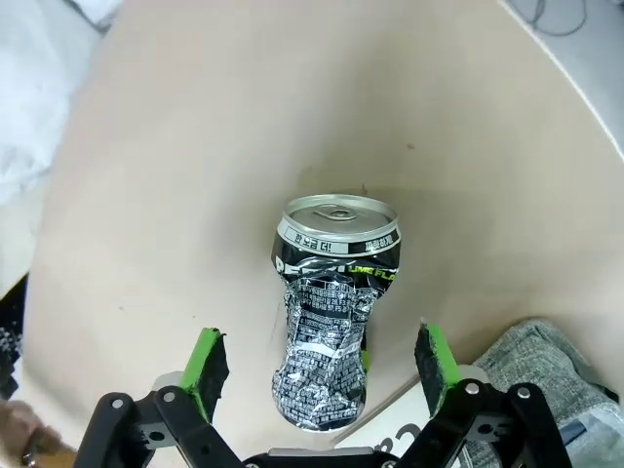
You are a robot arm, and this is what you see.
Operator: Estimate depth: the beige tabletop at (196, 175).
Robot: 194 millimetres.
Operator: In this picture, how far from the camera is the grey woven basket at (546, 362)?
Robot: 175 millimetres.
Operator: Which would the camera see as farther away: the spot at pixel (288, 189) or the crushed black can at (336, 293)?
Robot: The spot at pixel (288, 189).
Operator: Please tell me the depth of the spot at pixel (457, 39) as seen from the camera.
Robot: 149 millimetres.
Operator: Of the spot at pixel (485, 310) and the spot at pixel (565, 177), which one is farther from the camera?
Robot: The spot at pixel (485, 310).
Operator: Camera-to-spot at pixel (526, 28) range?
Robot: 139 millimetres.
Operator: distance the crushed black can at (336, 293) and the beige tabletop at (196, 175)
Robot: 104 millimetres.
